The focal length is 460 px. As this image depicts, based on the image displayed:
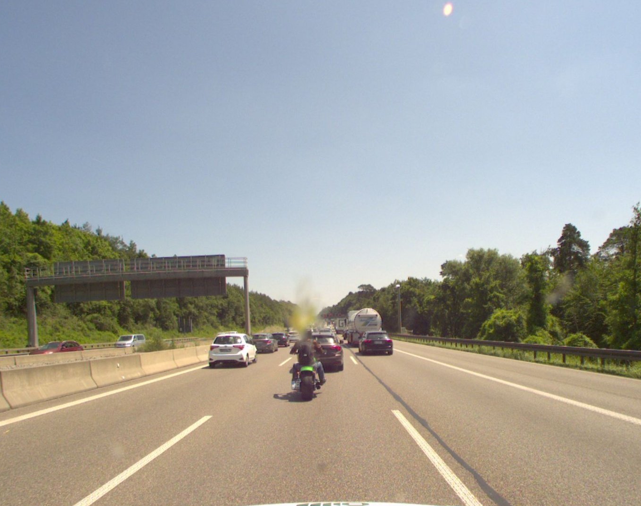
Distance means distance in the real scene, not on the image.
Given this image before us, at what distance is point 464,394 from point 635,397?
3.46 meters

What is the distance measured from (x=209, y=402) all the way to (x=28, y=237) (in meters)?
72.0

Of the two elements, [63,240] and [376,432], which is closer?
[376,432]

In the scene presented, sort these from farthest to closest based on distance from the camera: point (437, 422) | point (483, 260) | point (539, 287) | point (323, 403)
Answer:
1. point (483, 260)
2. point (539, 287)
3. point (323, 403)
4. point (437, 422)

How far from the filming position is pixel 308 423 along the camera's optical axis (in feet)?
23.7

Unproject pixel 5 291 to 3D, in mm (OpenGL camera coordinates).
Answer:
(-36119, -4575, -52915)

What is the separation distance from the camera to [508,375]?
1426 cm

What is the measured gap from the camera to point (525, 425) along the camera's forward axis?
22.2ft

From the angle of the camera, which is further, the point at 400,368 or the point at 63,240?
the point at 63,240

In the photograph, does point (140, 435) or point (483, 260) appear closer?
point (140, 435)

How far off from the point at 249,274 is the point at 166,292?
8511mm

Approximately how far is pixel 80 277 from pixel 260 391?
39.5 meters

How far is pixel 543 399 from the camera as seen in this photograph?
926 centimetres

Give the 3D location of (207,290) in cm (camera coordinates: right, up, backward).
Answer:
(-1126, -380, -4555)

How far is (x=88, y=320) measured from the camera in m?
65.6

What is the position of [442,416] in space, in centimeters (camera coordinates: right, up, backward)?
(214, -282, -764)

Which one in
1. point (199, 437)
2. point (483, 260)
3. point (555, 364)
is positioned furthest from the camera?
point (483, 260)

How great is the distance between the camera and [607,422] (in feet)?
22.5

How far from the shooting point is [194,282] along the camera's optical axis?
45.8 m

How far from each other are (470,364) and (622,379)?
6.54 metres

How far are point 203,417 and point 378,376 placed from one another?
7920 mm

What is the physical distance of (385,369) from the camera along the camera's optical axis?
17.3m

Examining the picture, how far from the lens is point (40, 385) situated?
10.4 meters
